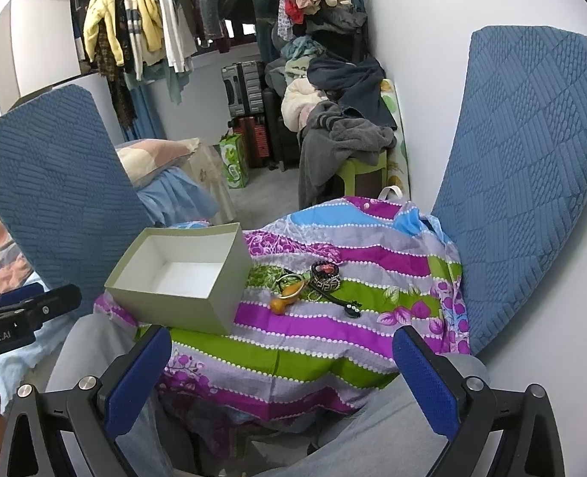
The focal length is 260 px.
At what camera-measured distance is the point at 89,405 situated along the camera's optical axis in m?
0.048

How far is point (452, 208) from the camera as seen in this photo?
47.8 centimetres

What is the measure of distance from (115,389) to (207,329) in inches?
15.10

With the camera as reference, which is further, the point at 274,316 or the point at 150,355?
the point at 274,316

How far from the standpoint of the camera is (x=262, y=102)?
1.662 m

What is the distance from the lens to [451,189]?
0.482 metres

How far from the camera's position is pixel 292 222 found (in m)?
0.641

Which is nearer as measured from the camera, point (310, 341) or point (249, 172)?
point (310, 341)

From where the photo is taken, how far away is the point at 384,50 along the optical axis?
1.055 metres

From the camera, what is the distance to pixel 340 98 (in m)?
1.157

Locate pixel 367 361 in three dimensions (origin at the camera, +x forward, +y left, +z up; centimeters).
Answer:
(35.3, -11.3, -18.3)

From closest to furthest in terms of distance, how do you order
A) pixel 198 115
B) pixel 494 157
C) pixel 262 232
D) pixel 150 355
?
pixel 150 355 < pixel 494 157 < pixel 262 232 < pixel 198 115

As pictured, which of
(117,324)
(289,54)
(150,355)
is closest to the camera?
(150,355)

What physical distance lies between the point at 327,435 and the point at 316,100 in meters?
1.332

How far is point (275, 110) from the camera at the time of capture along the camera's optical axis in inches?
64.37

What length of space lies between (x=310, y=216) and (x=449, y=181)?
343 mm

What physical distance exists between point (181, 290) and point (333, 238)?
35.6cm

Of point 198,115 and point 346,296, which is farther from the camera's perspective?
point 198,115

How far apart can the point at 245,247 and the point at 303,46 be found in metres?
1.516

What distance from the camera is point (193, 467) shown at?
0.465 m

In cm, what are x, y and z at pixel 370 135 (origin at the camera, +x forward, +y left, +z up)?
(83.4, -26.6, 35.5)

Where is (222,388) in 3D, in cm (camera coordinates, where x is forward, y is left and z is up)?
(37.4, 11.5, -24.8)

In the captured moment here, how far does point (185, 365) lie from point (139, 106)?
104.98 inches
